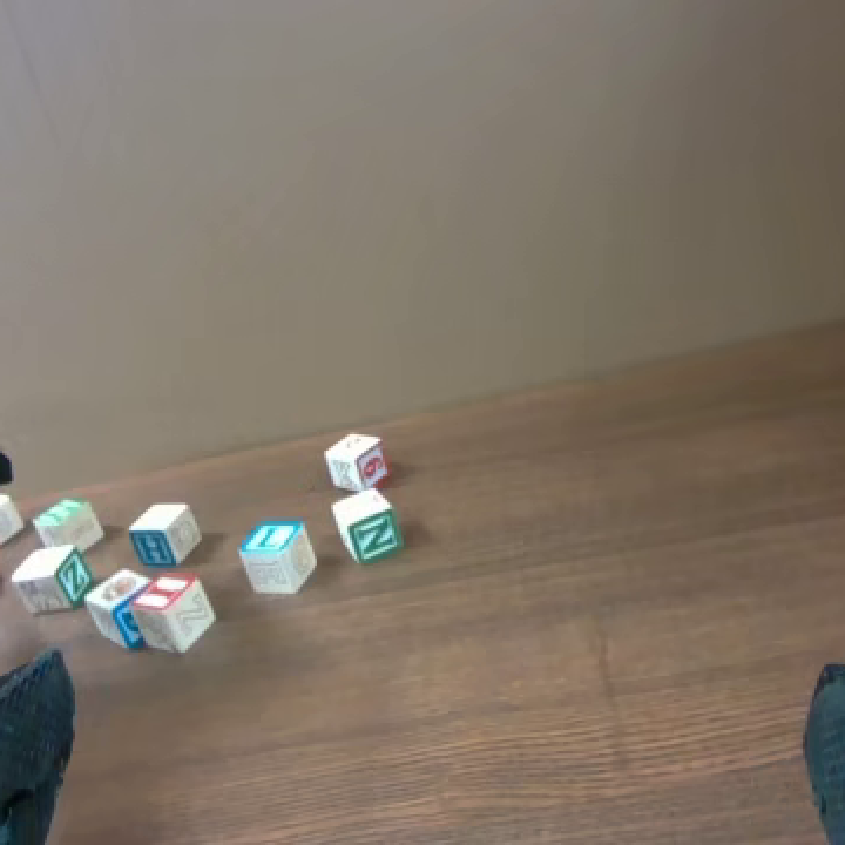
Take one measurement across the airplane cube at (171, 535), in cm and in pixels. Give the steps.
Physical size: about 4.4 cm
Edge pixels: (130, 535), (200, 535)
Apparent size = 200 - 130 = 70 px
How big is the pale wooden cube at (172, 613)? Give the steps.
Physical size: about 4.2 cm
Edge pixels: (155, 578), (189, 646)
Apparent size = sqrt((189 - 155)^2 + (646 - 578)^2) = 76 px
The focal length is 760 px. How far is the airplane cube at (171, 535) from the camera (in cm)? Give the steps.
Depth = focal length * physical size / apparent size = 760 * 4.4 / 70 = 47.8 cm
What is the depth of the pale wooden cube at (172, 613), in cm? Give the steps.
Depth = focal length * physical size / apparent size = 760 * 4.2 / 76 = 42.0 cm
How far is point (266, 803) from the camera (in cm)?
31.4
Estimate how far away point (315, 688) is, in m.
0.37
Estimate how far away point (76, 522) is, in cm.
54.5
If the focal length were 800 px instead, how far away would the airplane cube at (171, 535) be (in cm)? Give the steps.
Depth = focal length * physical size / apparent size = 800 * 4.4 / 70 = 50.3 cm
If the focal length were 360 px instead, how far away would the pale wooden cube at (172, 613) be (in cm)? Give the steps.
Depth = focal length * physical size / apparent size = 360 * 4.2 / 76 = 19.9 cm
